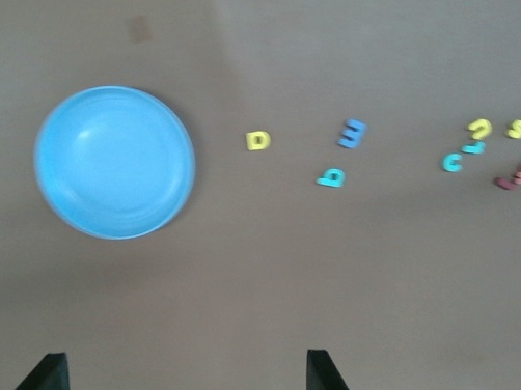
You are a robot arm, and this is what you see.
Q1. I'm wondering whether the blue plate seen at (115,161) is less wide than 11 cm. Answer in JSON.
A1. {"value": false}

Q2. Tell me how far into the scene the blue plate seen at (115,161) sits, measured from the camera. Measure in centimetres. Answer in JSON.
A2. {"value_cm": 53.3}

